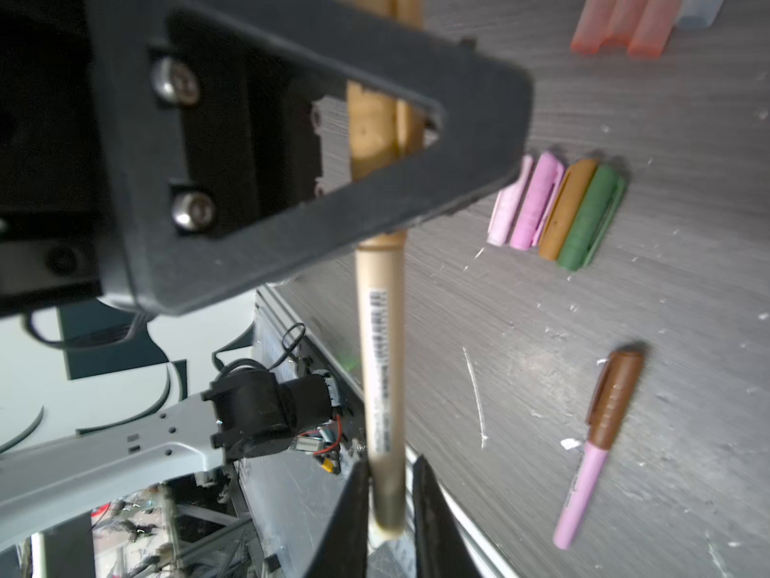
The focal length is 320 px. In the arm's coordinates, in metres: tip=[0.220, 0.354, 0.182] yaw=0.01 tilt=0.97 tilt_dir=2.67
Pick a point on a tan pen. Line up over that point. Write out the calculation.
Tan pen: pixel (381, 360)
Spot straight below the gripper: (389, 477)
Error right in the image ≈ 0.006 m (measured parallel to the ground, though from here the point appears left of the landing spot)
Error up in the image ≈ 0.036 m
Image right, in the arm's axes = (cos(yaw), sin(yaw)) = (cos(0.01), sin(0.01)) = (1.000, 0.010)
Image up, in the arm's axes = (-sin(yaw), cos(yaw)) = (-0.010, 1.000)
Move = error right * image right + error up * image up = 0.006 * (1.000, 0.010) + 0.036 * (-0.010, 1.000) = (0.006, 0.036) m
Goal = tip + move = (0.220, 0.354) + (0.006, 0.036) = (0.226, 0.390) m
Length of the move = sqrt(0.006^2 + 0.036^2) = 0.036 m
Lined up to begin with (within 0.02 m)? 0.036 >= 0.02, so no
